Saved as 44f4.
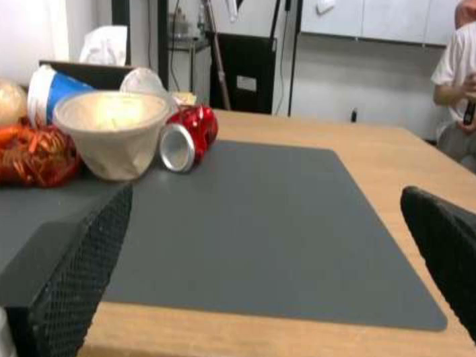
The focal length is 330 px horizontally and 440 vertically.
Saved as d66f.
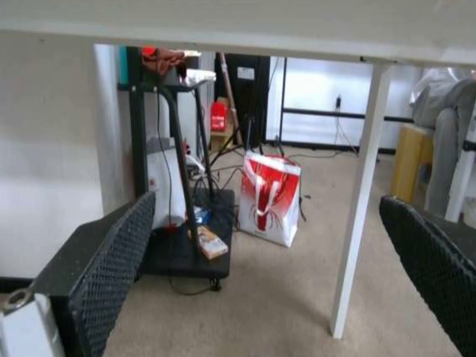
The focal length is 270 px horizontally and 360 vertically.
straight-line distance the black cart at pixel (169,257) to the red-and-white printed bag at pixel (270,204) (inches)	20
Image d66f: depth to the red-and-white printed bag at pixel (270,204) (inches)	52
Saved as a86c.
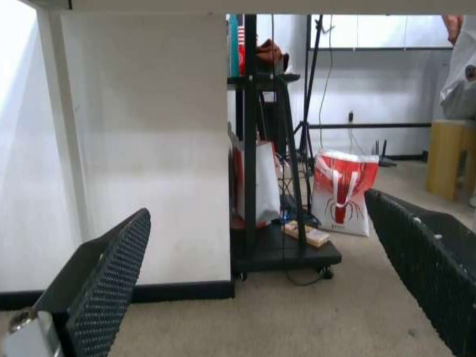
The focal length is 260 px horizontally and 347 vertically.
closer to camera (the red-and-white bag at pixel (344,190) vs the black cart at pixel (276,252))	black cart
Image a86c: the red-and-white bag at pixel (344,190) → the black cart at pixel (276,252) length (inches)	20
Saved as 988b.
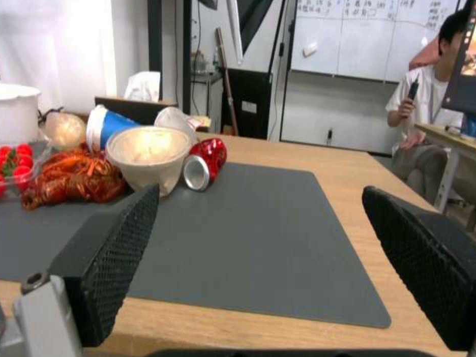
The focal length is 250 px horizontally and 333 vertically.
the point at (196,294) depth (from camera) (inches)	11
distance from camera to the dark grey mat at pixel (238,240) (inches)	14
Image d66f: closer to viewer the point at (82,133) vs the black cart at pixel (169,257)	point at (82,133)
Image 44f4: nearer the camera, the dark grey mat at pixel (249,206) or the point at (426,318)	point at (426,318)
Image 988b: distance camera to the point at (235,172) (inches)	22
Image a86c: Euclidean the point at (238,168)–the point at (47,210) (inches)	27
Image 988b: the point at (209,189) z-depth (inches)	19
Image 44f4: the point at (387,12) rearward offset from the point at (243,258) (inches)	84
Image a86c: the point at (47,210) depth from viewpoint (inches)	31
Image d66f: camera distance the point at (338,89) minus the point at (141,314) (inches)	76
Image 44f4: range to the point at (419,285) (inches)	11
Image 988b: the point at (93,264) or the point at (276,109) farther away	point at (276,109)
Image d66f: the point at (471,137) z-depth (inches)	45
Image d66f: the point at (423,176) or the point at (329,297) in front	point at (329,297)
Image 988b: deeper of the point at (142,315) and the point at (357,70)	point at (357,70)
